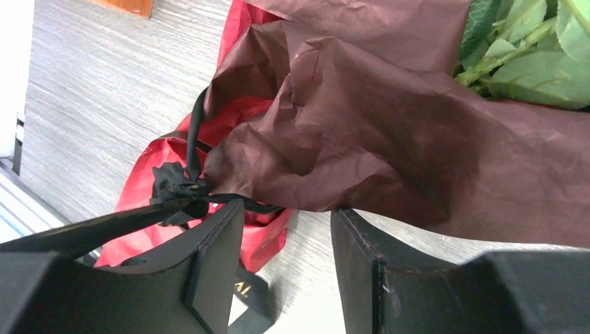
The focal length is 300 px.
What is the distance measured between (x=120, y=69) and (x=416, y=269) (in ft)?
1.068

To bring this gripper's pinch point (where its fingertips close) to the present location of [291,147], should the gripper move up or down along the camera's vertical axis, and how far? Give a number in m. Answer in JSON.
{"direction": "up", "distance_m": 0.028}

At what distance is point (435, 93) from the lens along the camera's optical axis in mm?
101

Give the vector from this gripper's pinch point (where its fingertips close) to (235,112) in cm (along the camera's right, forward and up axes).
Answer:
(-2.9, 2.1, 5.1)

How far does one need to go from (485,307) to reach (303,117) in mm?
96

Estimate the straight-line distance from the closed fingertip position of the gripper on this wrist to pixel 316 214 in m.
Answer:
0.082

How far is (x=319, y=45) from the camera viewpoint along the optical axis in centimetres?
10.9

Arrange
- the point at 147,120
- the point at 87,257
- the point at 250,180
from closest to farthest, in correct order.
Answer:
the point at 250,180, the point at 147,120, the point at 87,257

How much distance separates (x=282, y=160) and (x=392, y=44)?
6.4 cm

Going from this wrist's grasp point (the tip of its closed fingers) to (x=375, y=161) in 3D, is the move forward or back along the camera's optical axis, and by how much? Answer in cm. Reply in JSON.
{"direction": "back", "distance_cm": 2.6}

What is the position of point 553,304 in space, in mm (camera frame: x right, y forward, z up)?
(27, 30, -14)

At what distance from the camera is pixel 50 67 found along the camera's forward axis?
1.123ft

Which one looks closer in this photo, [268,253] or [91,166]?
[268,253]

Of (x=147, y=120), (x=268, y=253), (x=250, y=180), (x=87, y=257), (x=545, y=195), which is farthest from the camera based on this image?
(x=87, y=257)

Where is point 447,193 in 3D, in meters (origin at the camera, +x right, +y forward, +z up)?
(0.061, 0.118, -0.009)

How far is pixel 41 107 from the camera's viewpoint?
14.21 inches

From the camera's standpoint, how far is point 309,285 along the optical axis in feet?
0.781

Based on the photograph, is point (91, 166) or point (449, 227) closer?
point (449, 227)

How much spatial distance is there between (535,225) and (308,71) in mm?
98

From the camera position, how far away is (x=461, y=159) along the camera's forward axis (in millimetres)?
111

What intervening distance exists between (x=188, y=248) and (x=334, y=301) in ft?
0.579

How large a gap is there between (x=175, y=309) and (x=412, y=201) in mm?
98

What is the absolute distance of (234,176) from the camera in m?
0.142

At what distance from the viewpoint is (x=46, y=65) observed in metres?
0.345

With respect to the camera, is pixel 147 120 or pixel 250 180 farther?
pixel 147 120

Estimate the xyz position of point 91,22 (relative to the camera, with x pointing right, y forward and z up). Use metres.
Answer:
(-0.204, 0.303, 0.151)

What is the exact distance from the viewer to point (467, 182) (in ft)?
0.369
